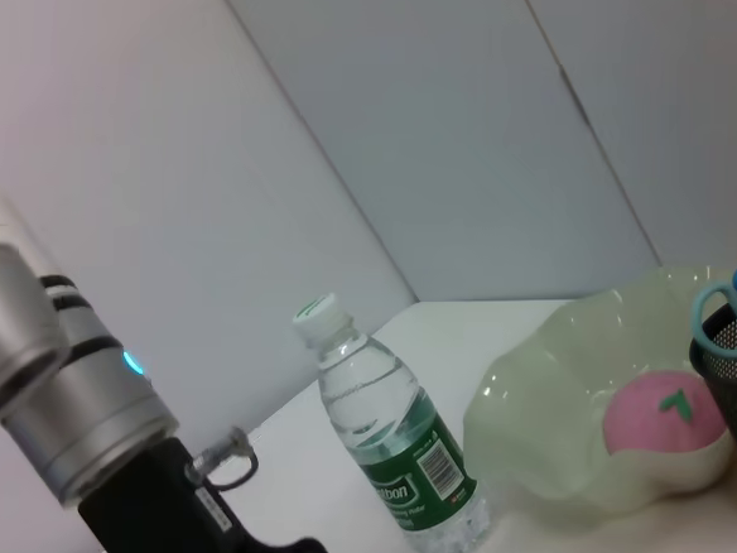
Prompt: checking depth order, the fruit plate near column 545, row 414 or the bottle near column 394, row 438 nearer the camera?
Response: The bottle

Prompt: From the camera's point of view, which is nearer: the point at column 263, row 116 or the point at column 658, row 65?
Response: The point at column 658, row 65

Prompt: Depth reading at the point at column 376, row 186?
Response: 34.8 in

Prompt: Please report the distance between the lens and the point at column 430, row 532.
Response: 18.3 in

